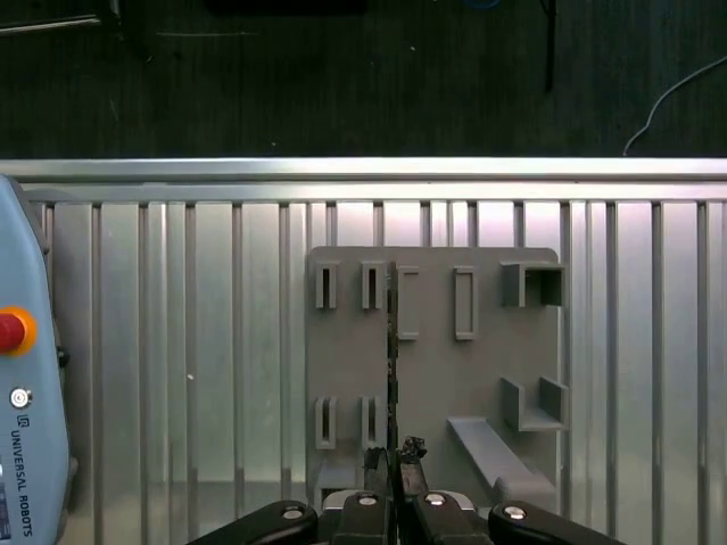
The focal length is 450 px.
Measured in 3D, the distance from the teach pendant at (x=22, y=434) to the plate at (x=478, y=365) is thirty-five centimetres.
The teach pendant at (x=22, y=434) sits thirty-three centimetres from the camera.
From the lens, the slatted table at (x=204, y=341) is about thirty-eight centimetres away.
Seen from the camera, of the spot at (x=158, y=418) and the spot at (x=26, y=40) the further one is the spot at (x=26, y=40).
